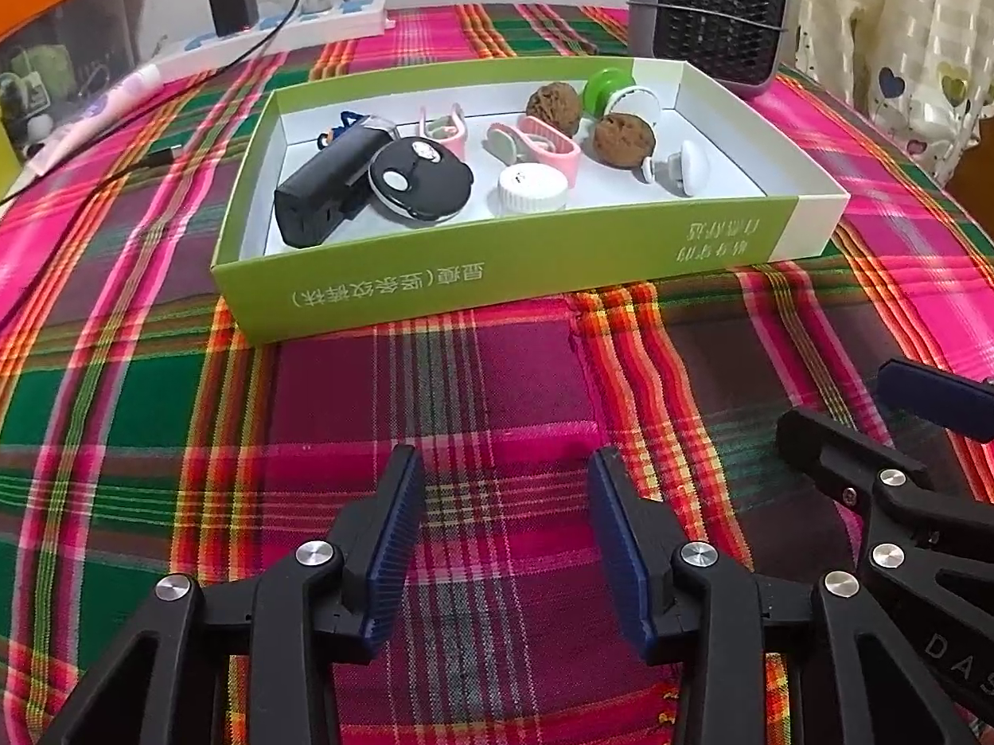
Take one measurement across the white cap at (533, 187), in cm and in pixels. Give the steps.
Real size ≈ 2.7 cm
Endpoints: (497, 190), (567, 185)
Size in pixels = √((567 − 497)² + (190 − 185)²) = 70 px
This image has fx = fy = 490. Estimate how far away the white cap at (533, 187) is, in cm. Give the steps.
Depth = focal length × real size / size in pixels = 490 × 2.7 / 70 = 18.9 cm
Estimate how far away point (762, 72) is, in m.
0.279
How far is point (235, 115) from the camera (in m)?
0.272
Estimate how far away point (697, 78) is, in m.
0.245
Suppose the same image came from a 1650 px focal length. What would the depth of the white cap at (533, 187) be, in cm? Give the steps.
Depth = focal length × real size / size in pixels = 1650 × 2.7 / 70 = 63.6 cm
